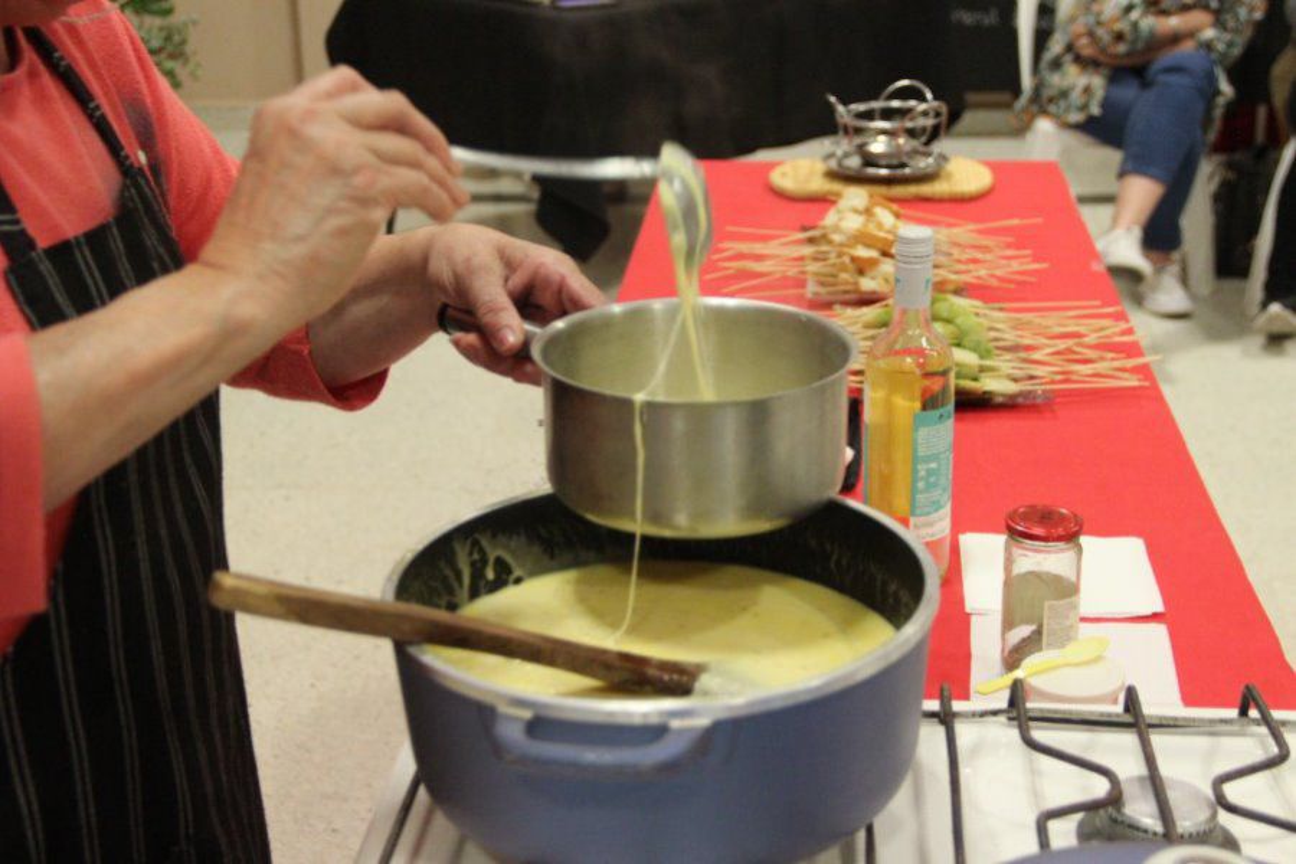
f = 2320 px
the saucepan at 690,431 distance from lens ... 140cm
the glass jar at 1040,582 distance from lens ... 170cm
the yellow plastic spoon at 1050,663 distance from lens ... 162cm
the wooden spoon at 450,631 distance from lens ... 136cm
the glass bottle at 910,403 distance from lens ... 176cm
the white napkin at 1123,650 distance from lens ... 172cm
